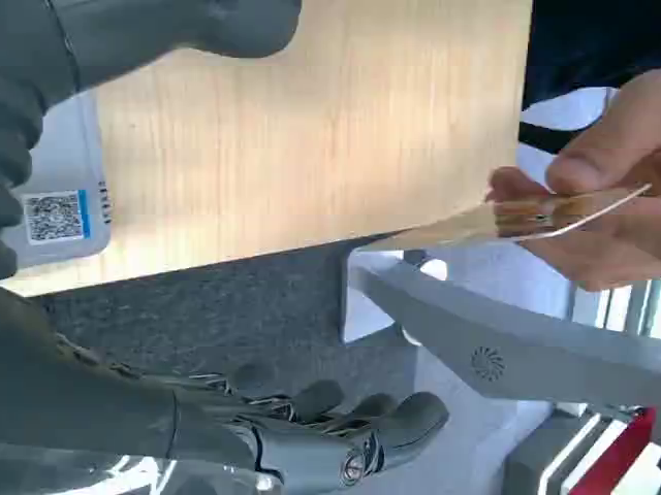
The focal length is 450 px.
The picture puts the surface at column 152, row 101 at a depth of 9.7 in.
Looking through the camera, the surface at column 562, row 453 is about 126.2 in away.
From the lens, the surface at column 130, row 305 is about 43.6 in away.
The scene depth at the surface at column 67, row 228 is 7.9 in.
